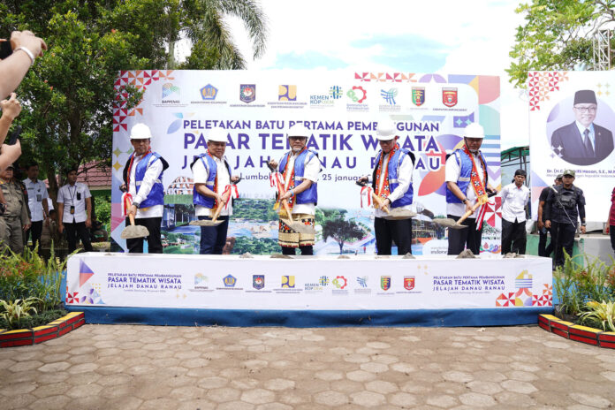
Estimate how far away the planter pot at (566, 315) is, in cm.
365.0
